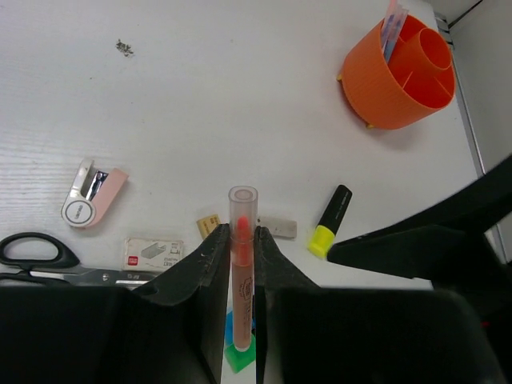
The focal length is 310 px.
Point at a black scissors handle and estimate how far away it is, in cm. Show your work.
Pixel: (66, 259)
Edges: (40, 233), (40, 267)
Size in pixels = 267 - 233 = 34 px
Physical size ≈ 2.9 cm
Distance = focal length × physical size / size in pixels = 310 × 2.9 / 34 = 26.4 cm
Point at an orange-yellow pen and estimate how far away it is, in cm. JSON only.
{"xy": [242, 196], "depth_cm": 12.9}
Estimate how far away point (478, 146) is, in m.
0.641
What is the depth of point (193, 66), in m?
0.382
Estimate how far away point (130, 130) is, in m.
0.331
